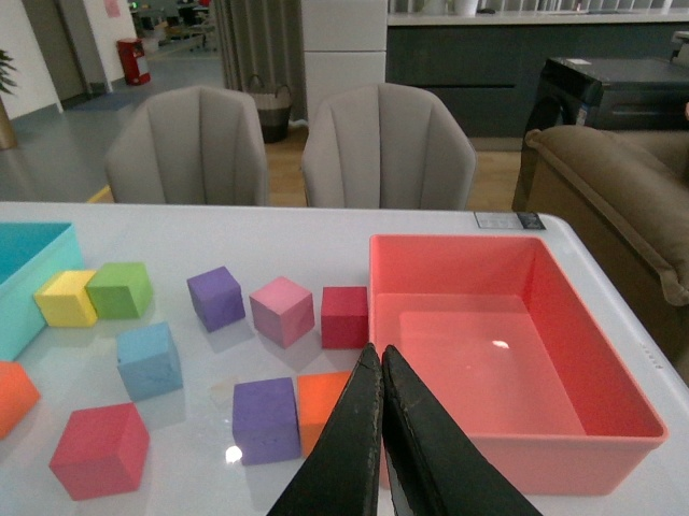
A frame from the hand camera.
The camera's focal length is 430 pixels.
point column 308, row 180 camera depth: 1063 mm.
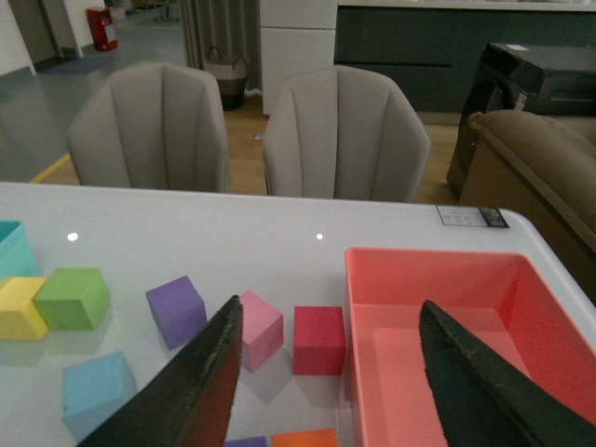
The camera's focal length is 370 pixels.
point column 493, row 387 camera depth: 68 mm.
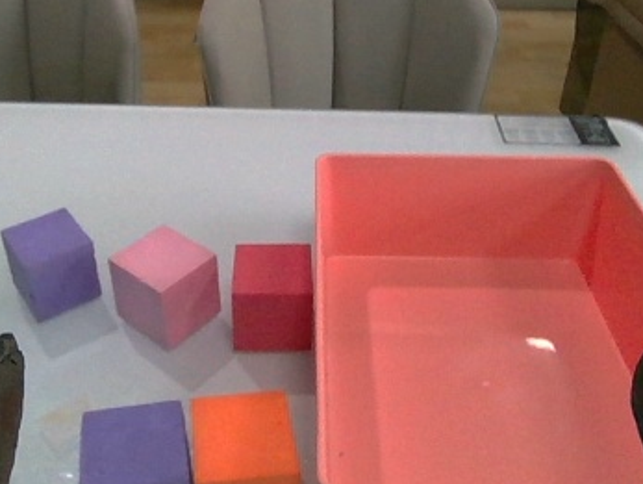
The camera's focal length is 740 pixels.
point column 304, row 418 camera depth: 525 mm.
